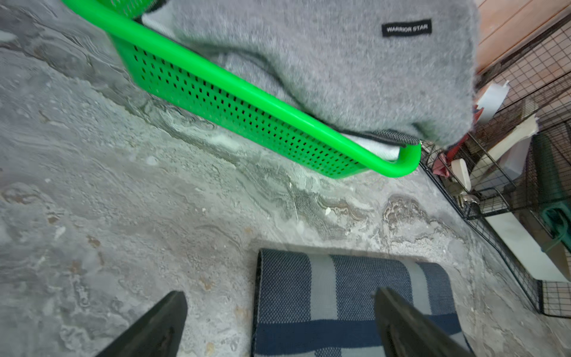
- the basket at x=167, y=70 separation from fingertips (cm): 19.2
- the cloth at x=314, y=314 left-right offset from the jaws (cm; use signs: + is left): -3.3
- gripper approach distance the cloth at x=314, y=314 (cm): 5.9
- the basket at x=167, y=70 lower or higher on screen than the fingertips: higher
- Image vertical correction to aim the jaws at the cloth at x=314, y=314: down
